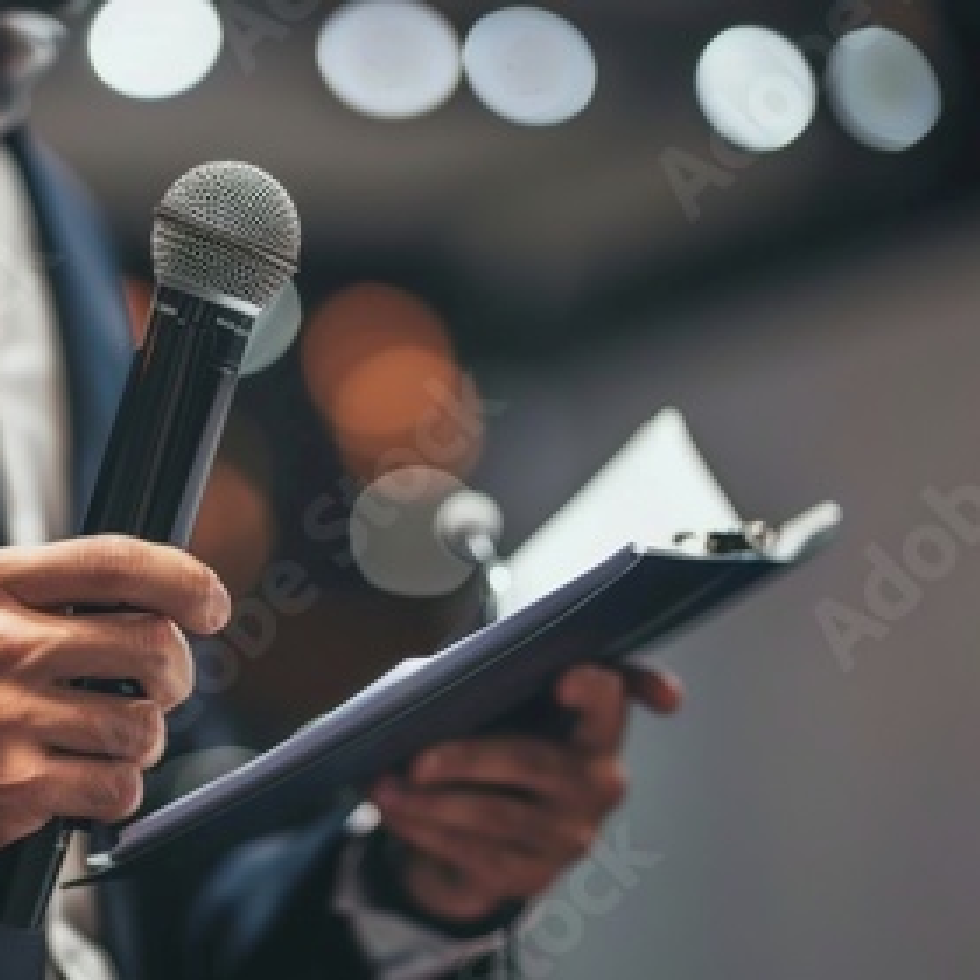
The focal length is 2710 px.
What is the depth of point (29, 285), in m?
1.145
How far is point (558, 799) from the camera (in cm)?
113.1
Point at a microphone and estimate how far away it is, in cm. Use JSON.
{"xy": [173, 421], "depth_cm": 83.5}
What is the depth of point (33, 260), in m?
1.161
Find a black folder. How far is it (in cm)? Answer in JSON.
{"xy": [470, 687], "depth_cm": 91.7}
